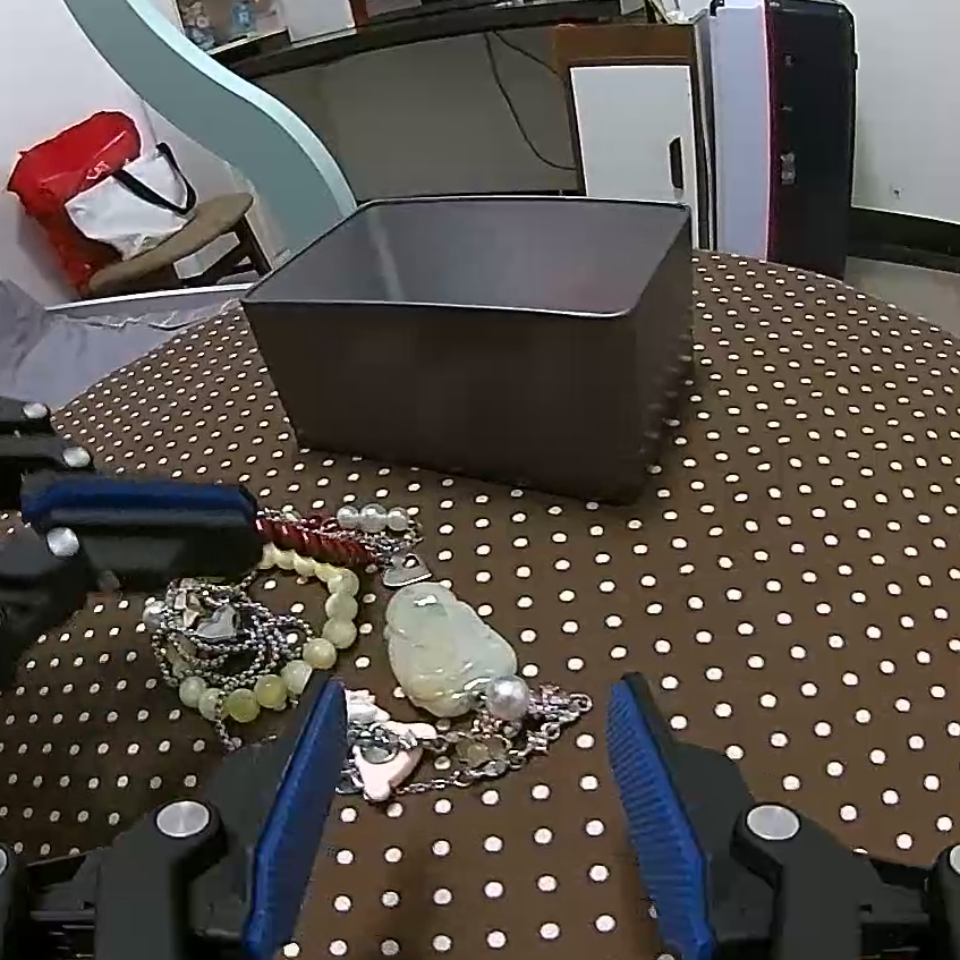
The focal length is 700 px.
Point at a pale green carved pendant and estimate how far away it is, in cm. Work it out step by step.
Location: (439, 644)
Opposite edges: (401, 686), (475, 613)
Size in the image = √((475 − 401)² + (686 − 613)²) = 104 px
True size ≈ 2.8 cm
Distance from the camera = focal length × true size ÷ size in the image = 700 × 2.8 ÷ 104 = 18.8 cm
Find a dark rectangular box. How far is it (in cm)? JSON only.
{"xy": [475, 389], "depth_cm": 21.2}
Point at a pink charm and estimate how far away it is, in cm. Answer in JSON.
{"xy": [385, 773], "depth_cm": 16.0}
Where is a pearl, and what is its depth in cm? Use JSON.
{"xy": [511, 701], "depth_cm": 16.5}
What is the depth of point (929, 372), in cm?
24.0
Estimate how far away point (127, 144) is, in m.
1.504
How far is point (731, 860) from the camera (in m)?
0.072
